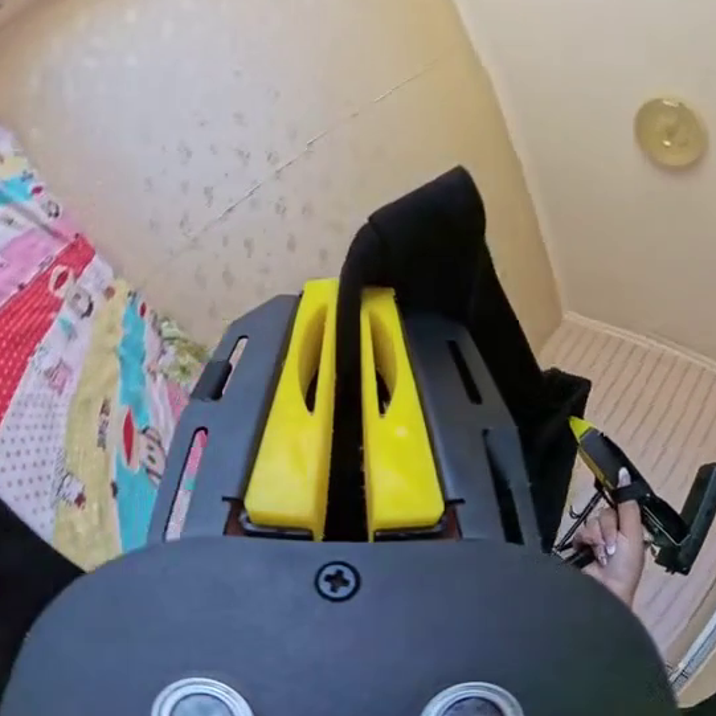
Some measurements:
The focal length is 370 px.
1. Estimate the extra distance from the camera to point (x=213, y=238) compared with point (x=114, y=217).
Point (x=213, y=238) is 0.26 m farther back.
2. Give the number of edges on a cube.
Twelve edges
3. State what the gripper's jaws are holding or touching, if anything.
The gripper is holding a piece of black fabric.
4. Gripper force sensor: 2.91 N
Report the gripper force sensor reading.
The gripper force sensor reads 2.91 N.
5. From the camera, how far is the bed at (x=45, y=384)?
Depth: 0.59 m.
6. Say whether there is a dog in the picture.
No, there is no dog in the picture.
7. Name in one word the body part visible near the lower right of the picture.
Hand
